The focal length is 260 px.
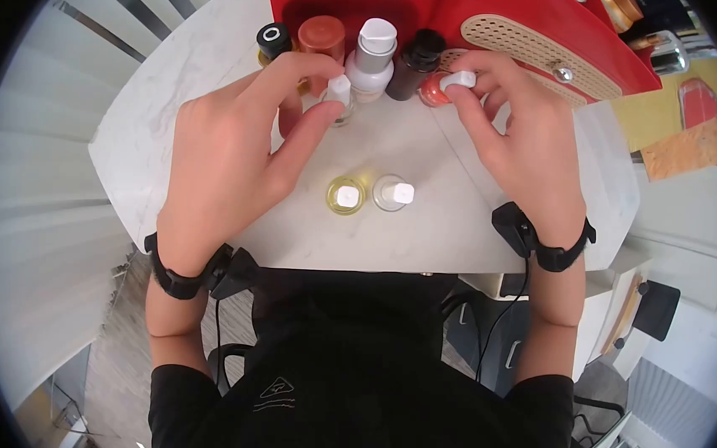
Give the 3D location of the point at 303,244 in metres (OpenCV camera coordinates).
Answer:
(-0.054, 0.020, 0.248)

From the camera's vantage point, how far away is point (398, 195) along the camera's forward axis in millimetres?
171

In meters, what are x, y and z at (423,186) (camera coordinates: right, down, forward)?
(0.064, -0.038, 0.249)

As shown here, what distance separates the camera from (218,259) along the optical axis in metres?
0.200

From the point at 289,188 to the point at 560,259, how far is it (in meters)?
0.229

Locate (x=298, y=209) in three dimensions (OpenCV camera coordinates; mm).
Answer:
(-57, -14, 242)

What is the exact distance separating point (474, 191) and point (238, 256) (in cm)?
24.3

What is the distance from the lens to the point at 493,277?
0.465 m

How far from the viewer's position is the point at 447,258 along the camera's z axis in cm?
25.9

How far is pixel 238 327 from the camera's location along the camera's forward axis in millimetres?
999

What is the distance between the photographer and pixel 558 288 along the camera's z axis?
224 mm

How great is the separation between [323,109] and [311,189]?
9.9 cm

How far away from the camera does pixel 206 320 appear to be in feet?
3.429

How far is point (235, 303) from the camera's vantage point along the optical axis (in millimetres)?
1015

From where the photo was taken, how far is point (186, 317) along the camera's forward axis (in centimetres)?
23.3
